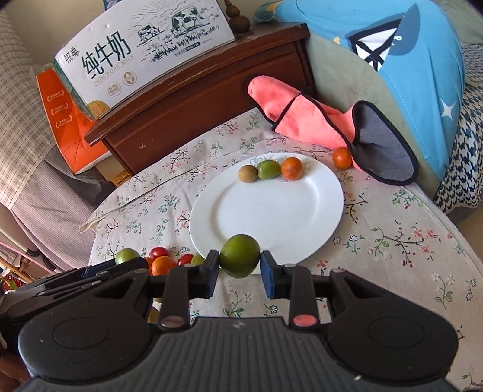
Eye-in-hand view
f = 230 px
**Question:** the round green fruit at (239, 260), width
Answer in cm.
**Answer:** About 2.5 centimetres

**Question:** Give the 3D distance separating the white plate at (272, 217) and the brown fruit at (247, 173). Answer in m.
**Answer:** About 0.080 metres

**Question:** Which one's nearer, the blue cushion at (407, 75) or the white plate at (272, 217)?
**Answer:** The blue cushion

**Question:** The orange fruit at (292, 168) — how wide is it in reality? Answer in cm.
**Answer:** About 3.1 centimetres

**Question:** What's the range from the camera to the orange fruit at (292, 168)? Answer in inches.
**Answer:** About 11.5 inches

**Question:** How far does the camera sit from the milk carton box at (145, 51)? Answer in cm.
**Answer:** About 34.3 centimetres

